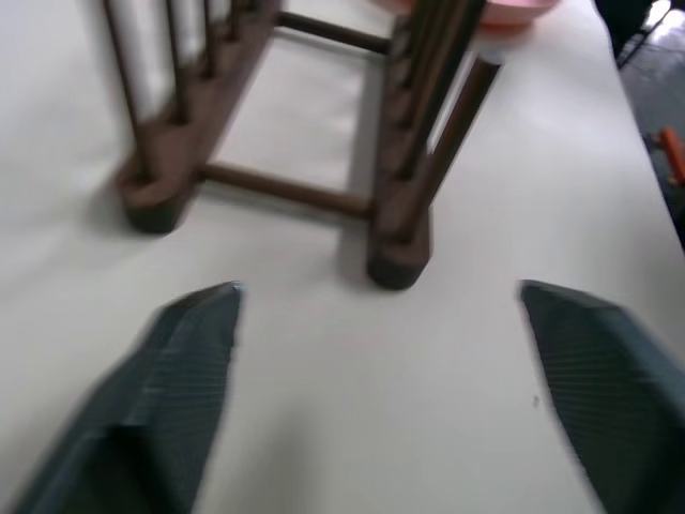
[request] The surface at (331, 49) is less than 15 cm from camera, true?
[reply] no
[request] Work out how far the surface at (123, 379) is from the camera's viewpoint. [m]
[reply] 0.06 m
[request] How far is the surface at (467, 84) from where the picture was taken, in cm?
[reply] 11 cm
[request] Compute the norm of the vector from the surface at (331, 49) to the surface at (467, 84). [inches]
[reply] 7 in
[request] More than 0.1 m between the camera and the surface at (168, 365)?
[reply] no
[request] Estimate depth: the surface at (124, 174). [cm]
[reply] 16 cm
